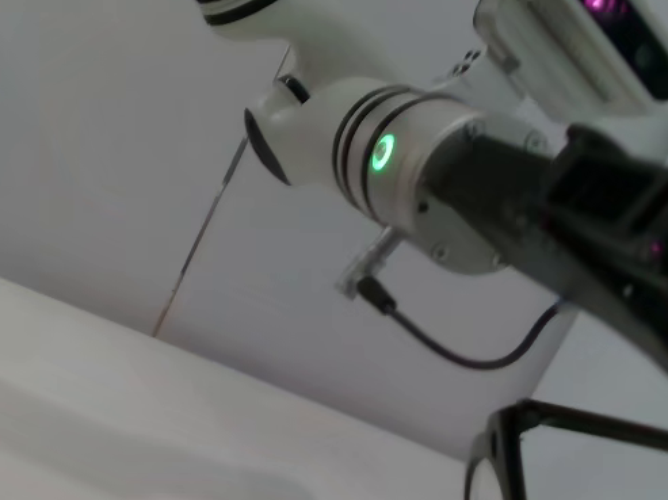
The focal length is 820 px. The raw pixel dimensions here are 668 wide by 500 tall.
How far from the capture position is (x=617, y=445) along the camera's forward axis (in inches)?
27.20

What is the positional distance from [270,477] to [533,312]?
1.087 ft

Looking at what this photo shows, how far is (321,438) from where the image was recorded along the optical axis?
28.61 inches

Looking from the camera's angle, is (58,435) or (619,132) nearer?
(58,435)

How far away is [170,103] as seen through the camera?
70.4cm

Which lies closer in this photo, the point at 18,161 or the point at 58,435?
the point at 58,435

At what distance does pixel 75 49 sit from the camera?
2.234 ft

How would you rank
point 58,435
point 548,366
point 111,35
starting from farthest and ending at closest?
point 548,366
point 111,35
point 58,435

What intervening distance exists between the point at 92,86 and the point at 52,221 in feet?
0.412

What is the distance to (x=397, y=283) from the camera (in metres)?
0.784

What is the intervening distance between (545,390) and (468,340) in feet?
0.291

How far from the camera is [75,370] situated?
63.2cm

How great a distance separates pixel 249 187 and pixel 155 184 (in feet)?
0.275

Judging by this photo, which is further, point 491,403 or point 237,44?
point 491,403

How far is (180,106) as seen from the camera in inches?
27.81

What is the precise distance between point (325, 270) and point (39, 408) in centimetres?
29.9

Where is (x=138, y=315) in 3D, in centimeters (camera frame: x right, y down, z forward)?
(-18.1, 6.0, 75.6)

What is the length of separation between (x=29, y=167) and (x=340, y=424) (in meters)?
0.365

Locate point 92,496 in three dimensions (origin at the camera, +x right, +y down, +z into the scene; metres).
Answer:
(-0.146, 0.149, 0.494)

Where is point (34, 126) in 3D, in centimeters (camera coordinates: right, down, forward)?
(-25.4, -10.5, 69.4)

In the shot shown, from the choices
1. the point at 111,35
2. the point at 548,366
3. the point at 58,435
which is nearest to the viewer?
the point at 58,435

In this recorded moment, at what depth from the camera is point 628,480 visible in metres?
0.662

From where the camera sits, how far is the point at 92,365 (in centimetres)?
65.3
